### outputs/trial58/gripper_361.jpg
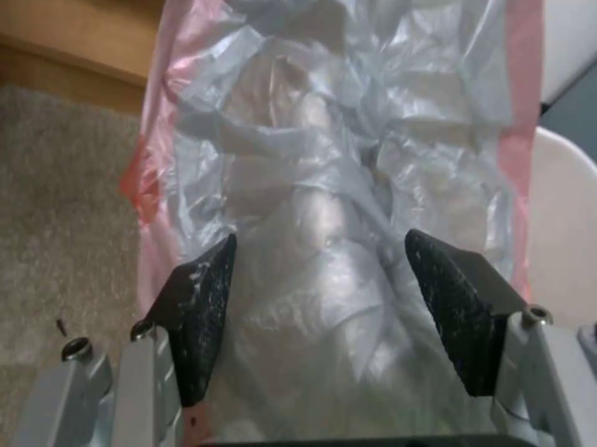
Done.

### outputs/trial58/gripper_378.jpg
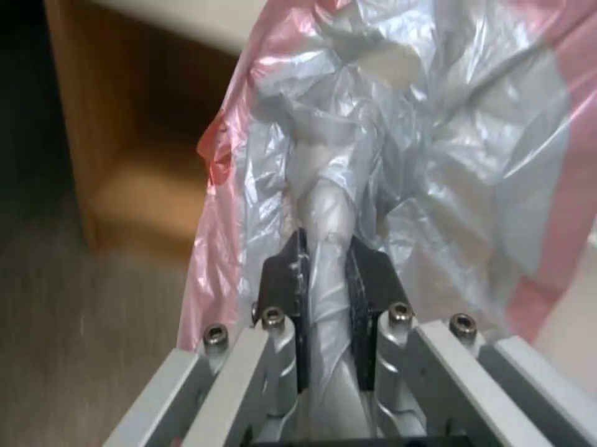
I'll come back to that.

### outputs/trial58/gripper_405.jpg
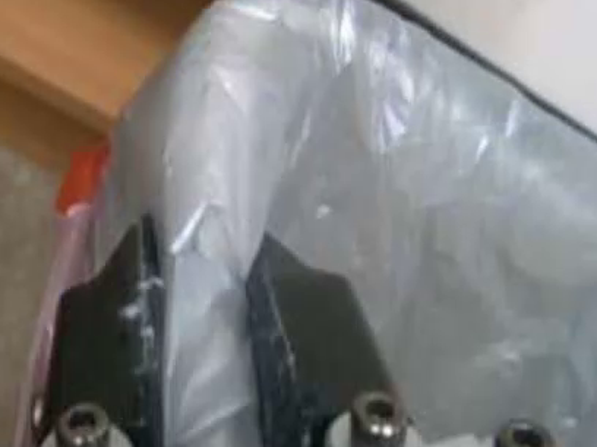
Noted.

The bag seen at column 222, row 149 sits 5.9 inches from the camera.
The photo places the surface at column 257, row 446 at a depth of 4.8 inches.
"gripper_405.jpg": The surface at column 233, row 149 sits 5.9 inches from the camera.
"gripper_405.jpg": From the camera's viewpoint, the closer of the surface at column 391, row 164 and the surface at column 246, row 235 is the surface at column 246, row 235.
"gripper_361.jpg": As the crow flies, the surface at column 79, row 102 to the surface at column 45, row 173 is 3.3 inches.
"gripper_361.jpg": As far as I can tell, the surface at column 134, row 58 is 14.9 inches from the camera.
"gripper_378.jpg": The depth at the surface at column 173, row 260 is 18.2 inches.
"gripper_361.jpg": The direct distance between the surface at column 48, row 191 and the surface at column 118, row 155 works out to 3.2 inches.
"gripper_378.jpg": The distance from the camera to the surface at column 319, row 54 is 5.9 inches.
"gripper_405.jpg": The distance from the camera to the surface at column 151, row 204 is 5.8 inches.
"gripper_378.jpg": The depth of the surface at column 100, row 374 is 14.5 inches.
